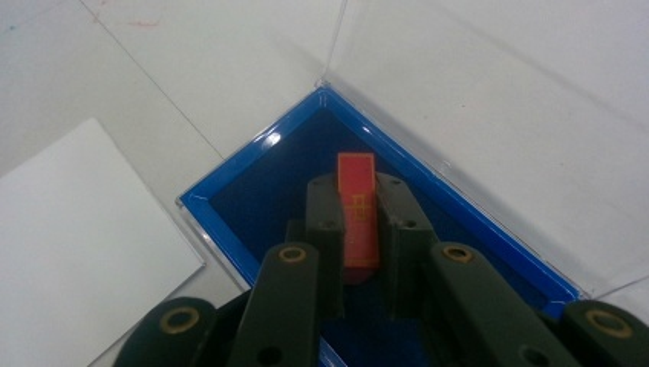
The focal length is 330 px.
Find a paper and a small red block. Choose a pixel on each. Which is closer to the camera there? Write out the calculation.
Paper: pixel (75, 222), depth ~ 15.1 cm
Small red block: pixel (357, 210), depth ~ 9.4 cm
Comparison: 9.4 < 15.1
Closer to the camera: small red block
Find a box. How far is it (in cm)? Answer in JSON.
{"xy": [260, 190], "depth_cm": 13.6}
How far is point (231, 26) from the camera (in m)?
0.20
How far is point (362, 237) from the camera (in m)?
0.09
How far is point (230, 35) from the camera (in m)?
0.19
